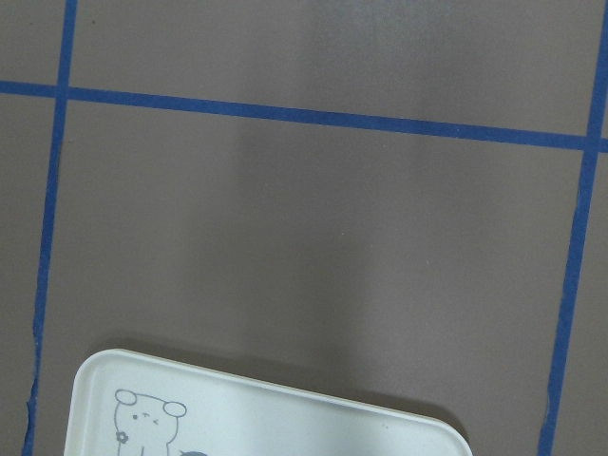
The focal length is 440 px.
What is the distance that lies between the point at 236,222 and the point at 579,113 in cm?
26.0

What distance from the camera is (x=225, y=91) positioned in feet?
1.099

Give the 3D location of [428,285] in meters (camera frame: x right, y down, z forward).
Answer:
(0.092, 0.044, 0.324)

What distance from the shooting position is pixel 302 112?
329mm

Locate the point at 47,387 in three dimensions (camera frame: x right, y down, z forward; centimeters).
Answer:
(-21.4, 13.4, 36.4)

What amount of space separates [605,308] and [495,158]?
132 mm

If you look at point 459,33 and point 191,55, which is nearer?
point 459,33

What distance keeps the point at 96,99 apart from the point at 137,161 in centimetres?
6.0

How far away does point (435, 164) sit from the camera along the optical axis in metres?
0.319

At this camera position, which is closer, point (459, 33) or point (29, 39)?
point (459, 33)

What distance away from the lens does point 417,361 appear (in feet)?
1.072

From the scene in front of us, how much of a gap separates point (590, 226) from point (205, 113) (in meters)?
0.293

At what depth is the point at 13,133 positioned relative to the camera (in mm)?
357

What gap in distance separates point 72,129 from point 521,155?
34.4 centimetres

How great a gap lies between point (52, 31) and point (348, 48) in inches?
9.32

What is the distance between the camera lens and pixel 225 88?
0.335 metres

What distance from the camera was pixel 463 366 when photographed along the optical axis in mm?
323

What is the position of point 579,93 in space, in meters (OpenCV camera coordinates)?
(0.192, -0.093, 0.306)

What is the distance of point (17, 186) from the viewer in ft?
1.177

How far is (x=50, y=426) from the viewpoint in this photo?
365 millimetres
